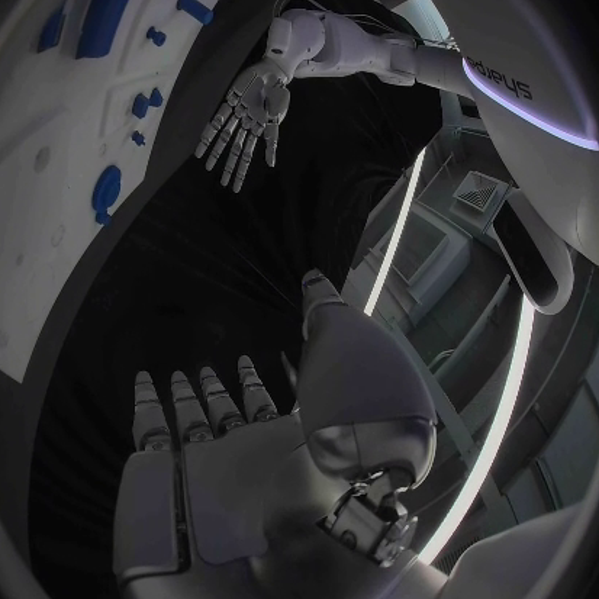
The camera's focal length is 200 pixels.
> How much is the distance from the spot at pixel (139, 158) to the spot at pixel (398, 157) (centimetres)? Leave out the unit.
152.0
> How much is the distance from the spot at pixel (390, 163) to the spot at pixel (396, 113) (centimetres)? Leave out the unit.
28.3
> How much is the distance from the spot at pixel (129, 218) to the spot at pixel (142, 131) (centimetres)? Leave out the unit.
22.1
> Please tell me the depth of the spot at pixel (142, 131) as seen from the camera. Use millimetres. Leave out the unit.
188
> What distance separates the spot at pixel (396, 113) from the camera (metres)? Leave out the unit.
1.000
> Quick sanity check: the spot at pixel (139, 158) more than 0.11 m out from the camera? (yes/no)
yes
